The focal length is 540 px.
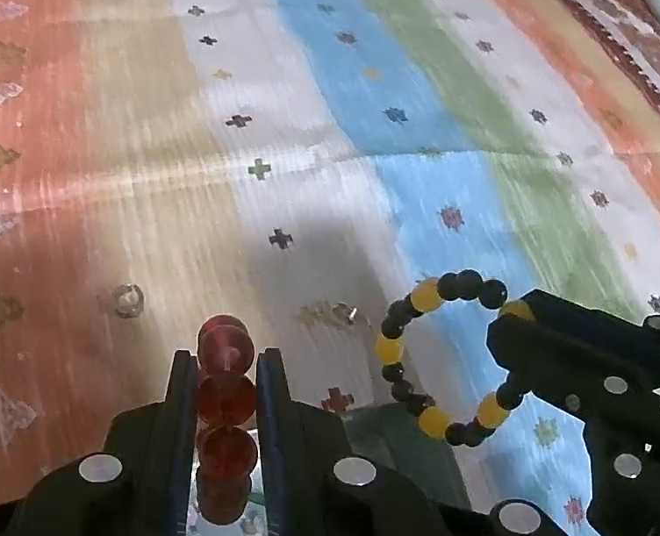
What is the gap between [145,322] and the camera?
0.308 meters

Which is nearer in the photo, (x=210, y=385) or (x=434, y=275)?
(x=210, y=385)

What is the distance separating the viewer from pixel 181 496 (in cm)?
7.4

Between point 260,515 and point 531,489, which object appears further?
point 531,489

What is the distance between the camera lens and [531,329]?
0.157 meters

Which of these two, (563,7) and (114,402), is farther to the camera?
(563,7)

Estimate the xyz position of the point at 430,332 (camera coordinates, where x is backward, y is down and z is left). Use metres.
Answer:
(-0.356, 0.043, -0.068)

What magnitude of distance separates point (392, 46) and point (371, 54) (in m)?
0.036

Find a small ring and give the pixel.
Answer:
[126, 298]

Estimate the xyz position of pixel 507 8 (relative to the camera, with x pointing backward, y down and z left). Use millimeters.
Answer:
(-684, -361, -270)

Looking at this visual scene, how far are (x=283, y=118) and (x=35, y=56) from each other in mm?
231

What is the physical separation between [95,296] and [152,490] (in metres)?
0.262

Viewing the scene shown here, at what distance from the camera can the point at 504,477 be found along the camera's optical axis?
31.2 cm

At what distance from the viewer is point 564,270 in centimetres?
43.0

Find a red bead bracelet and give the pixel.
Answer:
(227,405)

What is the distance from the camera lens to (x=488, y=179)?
17.87 inches

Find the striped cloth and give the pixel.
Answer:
(41, 149)

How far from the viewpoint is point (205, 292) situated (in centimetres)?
33.1

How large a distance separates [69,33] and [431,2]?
446 millimetres

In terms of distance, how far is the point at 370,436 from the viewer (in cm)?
29.1
